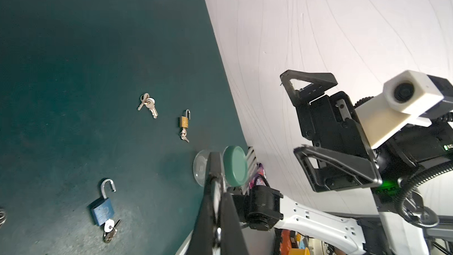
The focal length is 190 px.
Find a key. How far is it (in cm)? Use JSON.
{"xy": [150, 104], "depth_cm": 38.5}
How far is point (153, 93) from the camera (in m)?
0.403
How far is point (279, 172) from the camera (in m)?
0.768
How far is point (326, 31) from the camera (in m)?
0.614
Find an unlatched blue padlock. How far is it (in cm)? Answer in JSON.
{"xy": [101, 210], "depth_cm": 26.3}
